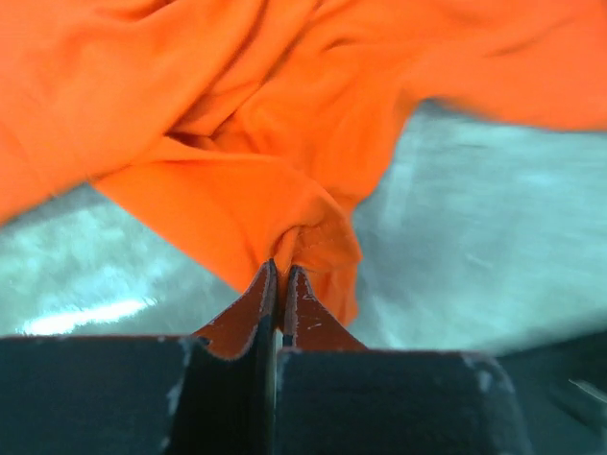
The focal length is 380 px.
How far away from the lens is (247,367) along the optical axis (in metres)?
0.05

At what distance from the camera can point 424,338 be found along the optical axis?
288 mm

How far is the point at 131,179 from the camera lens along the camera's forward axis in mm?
226

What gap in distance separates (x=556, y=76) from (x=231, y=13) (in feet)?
0.82

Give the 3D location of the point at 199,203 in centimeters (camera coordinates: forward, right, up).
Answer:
(22.8, -6.3, 1.5)

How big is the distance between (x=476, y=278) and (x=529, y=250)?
0.05 m

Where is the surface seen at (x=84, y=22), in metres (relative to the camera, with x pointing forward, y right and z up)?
(0.217, -0.128, 0.119)

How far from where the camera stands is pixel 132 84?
22.1 cm

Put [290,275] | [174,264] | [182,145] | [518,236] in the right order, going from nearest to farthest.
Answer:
1. [290,275]
2. [182,145]
3. [174,264]
4. [518,236]

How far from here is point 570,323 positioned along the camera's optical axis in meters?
0.31

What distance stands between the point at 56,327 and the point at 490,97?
1.112ft

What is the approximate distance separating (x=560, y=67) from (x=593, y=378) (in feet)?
0.84

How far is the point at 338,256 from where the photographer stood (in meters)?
0.20

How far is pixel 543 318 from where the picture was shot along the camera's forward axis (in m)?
0.31

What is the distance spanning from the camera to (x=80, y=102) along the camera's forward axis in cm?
22.0

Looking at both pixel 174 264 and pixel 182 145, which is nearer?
pixel 182 145

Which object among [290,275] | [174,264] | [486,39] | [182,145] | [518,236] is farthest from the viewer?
[518,236]

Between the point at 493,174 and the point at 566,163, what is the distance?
6.9 centimetres

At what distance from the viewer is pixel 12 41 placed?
0.716 feet

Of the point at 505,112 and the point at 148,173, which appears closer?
the point at 148,173

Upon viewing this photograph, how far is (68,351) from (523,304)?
34.1cm

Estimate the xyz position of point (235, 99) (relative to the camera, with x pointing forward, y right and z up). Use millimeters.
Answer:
(239, -43, 82)

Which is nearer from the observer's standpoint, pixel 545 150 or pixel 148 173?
pixel 148 173
